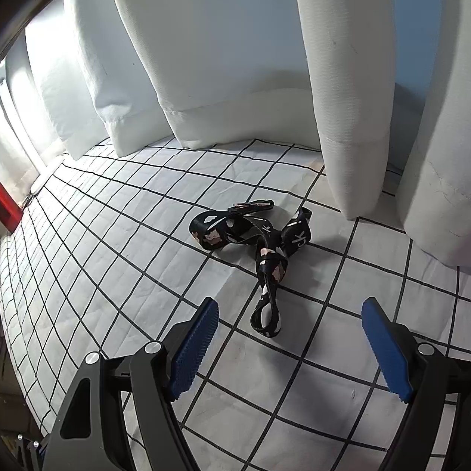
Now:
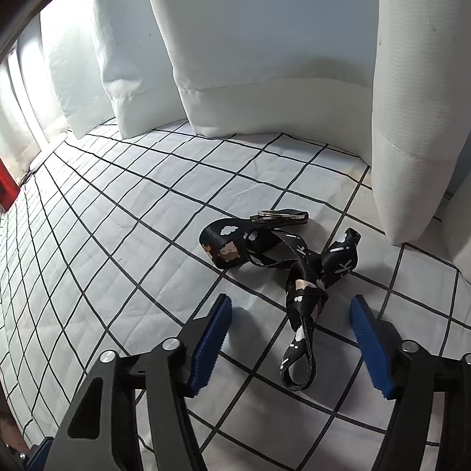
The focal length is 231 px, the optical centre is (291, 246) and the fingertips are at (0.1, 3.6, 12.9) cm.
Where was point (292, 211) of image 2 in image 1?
[261, 201]
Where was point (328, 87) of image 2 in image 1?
[287, 96]
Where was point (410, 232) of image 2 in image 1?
[359, 206]
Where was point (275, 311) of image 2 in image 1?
[249, 278]
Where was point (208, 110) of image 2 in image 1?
[191, 126]
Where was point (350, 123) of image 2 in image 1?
[308, 124]
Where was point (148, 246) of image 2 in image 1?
[150, 242]
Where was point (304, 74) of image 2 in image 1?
[267, 88]
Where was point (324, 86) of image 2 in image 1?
[283, 95]
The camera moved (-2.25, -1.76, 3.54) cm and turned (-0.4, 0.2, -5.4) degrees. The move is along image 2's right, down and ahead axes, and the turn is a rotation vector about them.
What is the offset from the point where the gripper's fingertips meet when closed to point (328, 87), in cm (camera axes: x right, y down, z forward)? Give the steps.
Same point in image 1: (287, 96)
Lens distortion: too large to triangulate
Depth by eye ≈ 16.1 cm
Right of the camera ≈ 3.1 cm
Down from the camera ≈ -13.5 cm
From the fingertips = (right, down, depth) - fingertips = (3.1, -13.5, 16.1) - (0.1, 3.6, 12.9) = (3.0, -17.1, 3.2) cm
Between the fingers? no
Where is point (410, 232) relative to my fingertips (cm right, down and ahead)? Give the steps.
Same point in image 1: (359, 206)
Lens distortion: too large to triangulate
Depth by eye ≈ 13.9 cm
Right of the camera ≈ 8.0 cm
Down from the camera ≈ -0.9 cm
From the fingertips = (right, down, depth) - fingertips = (8.0, -0.9, 13.9) - (0.1, 3.6, 12.9) = (7.9, -4.5, 1.0) cm
Between the fingers? no
